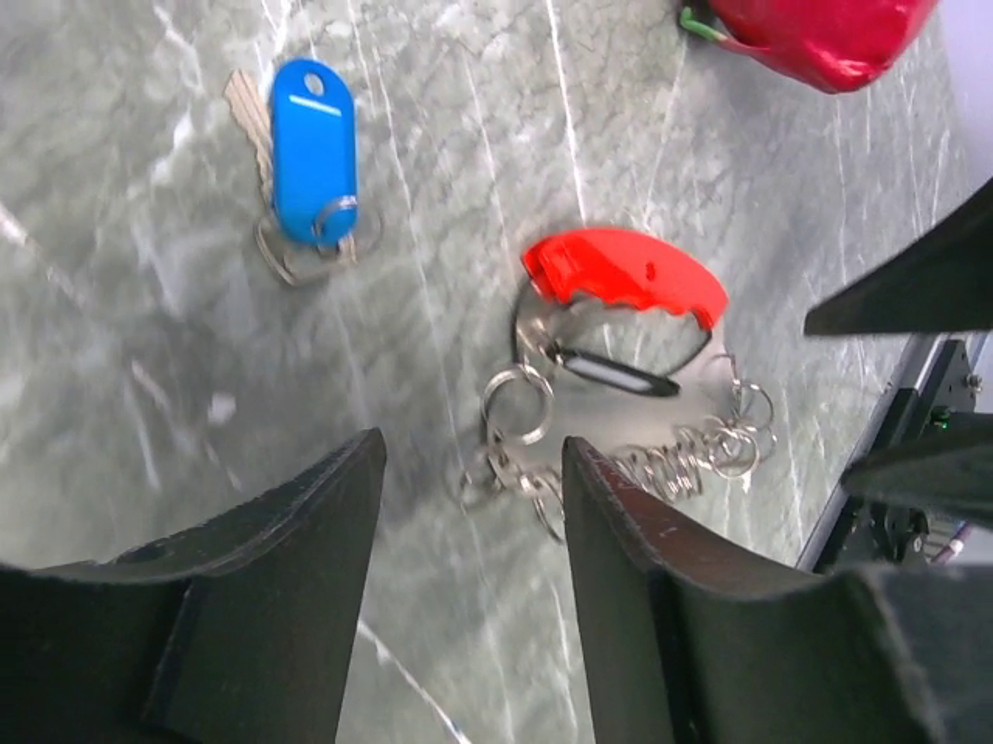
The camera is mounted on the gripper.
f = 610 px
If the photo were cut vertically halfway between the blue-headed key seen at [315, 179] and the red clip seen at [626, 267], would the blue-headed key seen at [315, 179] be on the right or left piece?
Left

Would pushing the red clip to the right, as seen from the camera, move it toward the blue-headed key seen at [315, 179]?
No

